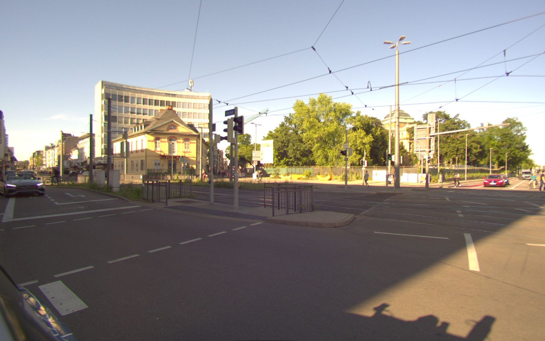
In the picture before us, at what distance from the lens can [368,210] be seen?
33.5ft

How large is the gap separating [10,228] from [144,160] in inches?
2054

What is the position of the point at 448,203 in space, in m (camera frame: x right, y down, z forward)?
(8.11, 1.50, 12.71)

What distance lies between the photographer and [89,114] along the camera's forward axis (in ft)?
84.4

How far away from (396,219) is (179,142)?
178 ft

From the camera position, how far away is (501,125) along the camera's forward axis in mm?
23678

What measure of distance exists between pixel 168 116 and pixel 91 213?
5456cm

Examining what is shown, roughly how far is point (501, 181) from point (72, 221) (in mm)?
38823

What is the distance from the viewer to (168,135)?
5673cm

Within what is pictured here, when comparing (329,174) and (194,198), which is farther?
(329,174)

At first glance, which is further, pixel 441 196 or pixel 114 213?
pixel 441 196

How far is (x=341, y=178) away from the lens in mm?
49773

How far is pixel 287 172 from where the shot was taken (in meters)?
66.0

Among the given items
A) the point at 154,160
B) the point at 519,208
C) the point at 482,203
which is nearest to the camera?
the point at 519,208

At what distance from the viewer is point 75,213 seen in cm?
928

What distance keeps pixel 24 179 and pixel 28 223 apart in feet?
43.1

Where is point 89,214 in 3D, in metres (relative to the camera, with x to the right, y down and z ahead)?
(-5.73, 1.38, 9.05)

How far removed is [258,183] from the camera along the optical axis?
83.9ft

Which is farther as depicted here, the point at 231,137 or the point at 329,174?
the point at 329,174

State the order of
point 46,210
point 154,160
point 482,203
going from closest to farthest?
point 46,210 → point 482,203 → point 154,160

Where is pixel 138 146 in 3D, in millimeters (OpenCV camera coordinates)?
(-26693, -4620, 58474)

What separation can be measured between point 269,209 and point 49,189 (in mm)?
19808

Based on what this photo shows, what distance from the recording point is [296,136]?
254 feet
